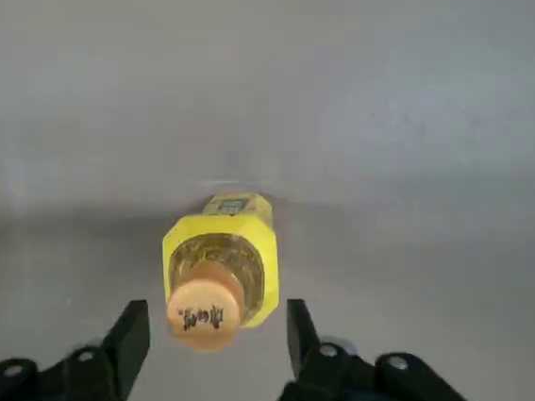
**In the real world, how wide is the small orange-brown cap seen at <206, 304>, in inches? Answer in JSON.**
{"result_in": 1.1}

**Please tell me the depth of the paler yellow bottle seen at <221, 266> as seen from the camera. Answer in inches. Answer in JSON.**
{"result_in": 5.9}

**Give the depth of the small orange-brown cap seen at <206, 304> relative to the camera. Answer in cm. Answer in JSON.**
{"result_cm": 13.5}

